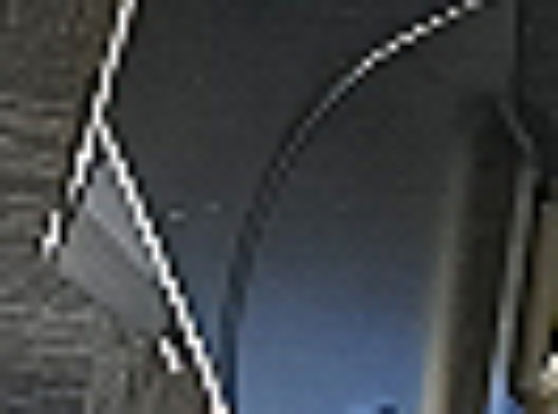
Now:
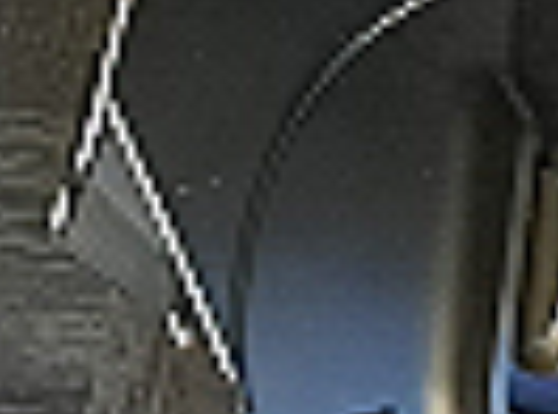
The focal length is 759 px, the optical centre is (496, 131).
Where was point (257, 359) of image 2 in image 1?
[249, 399]
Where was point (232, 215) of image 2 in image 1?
[225, 243]
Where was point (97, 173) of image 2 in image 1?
[88, 199]
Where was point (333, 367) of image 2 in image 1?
[324, 400]
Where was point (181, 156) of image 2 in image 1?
[175, 180]
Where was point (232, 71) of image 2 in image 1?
[229, 98]
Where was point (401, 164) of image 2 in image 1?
[398, 193]
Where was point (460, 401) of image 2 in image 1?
out of view
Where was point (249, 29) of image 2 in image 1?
[247, 55]
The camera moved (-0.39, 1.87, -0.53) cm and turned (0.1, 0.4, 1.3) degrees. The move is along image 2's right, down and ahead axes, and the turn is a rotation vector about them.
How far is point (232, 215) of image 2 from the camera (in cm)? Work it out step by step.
In image 1: (225, 243)
Lens distortion: small
Without the rotation = (225, 243) rotated by (-0.1, -0.4, -1.3) degrees = (222, 251)
Parallax in y = 251 − 215 = 36 px
Pixels from centre = 251 − 131 = 120 px
Depth = (focal length × move down − pixels from centre × move ahead) ÷ parallax = (759 × 1.87 − 120 × (-0.53)) ÷ 36 = (1419.33 − (-63.6)) ÷ 36 = 1482.93 ÷ 36 = 41.2 cm
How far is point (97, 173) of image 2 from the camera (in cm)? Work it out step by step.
In image 1: (88, 199)
Lens distortion: small
Without the rotation = (88, 199) rotated by (-0.1, -0.4, -1.3) degrees = (83, 210)
Parallax in y = 210 − 173 = 37 px
Pixels from centre = 210 − 131 = 79 px
Depth = (focal length × move down − pixels from centre × move ahead) ÷ parallax = (759 × 1.87 − 79 × (-0.53)) ÷ 37 = (1419.33 − (-41.87)) ÷ 37 = 1461.2 ÷ 37 = 39.5 cm
